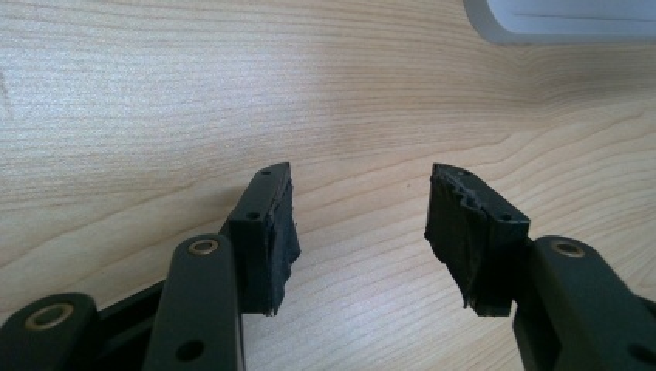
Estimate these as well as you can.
Operator: What is the distance between the camera and the stand at (565, 19) (inches)?
Robot: 7.3 inches
Operator: Distance of the spot at pixel (454, 189) from the lens (inches)?
Robot: 3.4 inches
Operator: From where this photo was taken, how far away is the spot at pixel (449, 243) (inches)?
Robot: 3.6 inches
Operator: What's the spatial distance between the stand at (565, 19) and the spot at pixel (396, 53) (inches)?
Robot: 4.5 inches
Operator: Where along the depth axis is the spot at pixel (565, 314), counting from the camera (inches)?
Robot: 2.1 inches
Operator: How much more remote from the camera is the spot at pixel (619, 200) than the spot at pixel (45, 71) (inches)?
Robot: 5.7 inches
